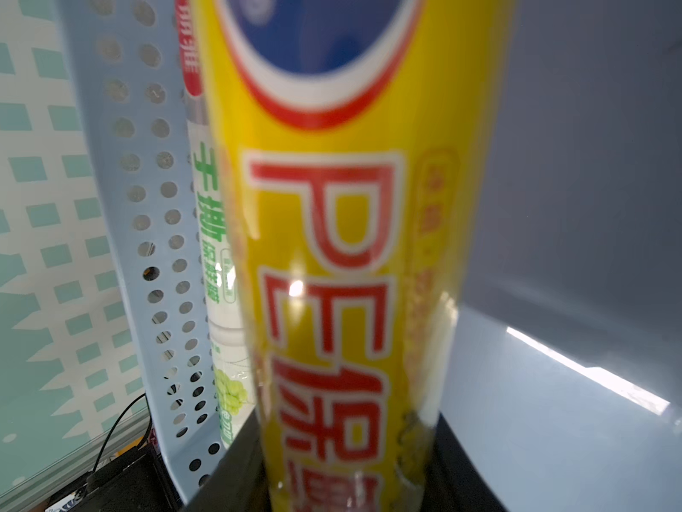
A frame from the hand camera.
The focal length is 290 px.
camera range to the surface at <108, 76>: 12.6cm
the surface at <14, 47> range from camera: 34.1cm
less depth (the surface at <158, 54> vs the surface at <215, 317>): The surface at <158, 54>
sensor-to-surface at <466, 412> distance: 13.0cm
the surface at <674, 311> range from camera: 7.8cm
straight-line distance the surface at <466, 412> to the surface at <215, 317>: 14.0cm
